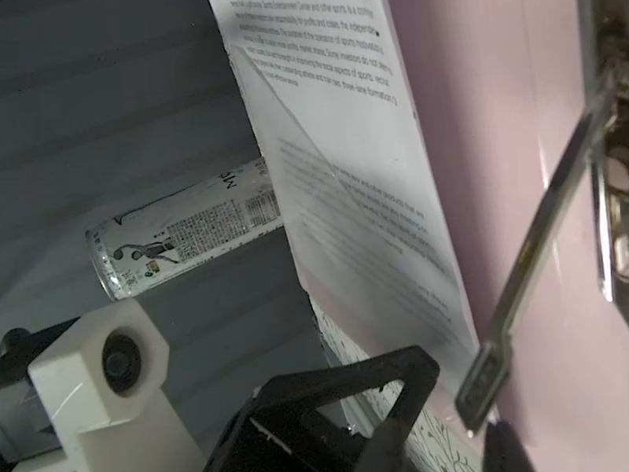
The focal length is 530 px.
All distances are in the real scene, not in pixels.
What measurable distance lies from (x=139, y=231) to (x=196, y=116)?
0.539 ft

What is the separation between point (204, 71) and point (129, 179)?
117mm

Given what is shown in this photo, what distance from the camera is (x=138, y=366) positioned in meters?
0.220

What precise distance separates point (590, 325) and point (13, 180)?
512 millimetres

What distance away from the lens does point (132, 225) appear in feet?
1.403

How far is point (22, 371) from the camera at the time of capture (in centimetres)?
20.2

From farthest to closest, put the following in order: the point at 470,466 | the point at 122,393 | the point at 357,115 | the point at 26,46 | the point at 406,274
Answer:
the point at 26,46 → the point at 470,466 → the point at 406,274 → the point at 122,393 → the point at 357,115

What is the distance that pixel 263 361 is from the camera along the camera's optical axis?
67.5 cm

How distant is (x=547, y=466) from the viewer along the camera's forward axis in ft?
0.647

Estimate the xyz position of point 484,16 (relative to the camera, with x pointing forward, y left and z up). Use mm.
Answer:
(112, -38, 47)

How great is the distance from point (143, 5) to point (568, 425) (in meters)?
0.480

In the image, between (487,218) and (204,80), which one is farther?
(204,80)

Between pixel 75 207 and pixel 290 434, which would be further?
pixel 75 207

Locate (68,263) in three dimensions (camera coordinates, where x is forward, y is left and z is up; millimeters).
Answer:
(566, 215, -17)

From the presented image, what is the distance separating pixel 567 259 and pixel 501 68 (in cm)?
5.1

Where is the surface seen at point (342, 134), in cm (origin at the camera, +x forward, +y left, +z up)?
(21.8, -1.2, 3.9)

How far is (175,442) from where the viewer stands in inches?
9.21

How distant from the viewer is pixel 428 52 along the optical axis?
0.138 meters

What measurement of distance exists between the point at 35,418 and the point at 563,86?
18.8cm

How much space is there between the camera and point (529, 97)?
0.373ft

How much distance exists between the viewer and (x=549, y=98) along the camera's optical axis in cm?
10.9

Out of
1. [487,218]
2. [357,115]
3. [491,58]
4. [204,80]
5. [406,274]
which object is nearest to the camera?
[491,58]

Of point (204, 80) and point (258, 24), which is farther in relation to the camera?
point (204, 80)
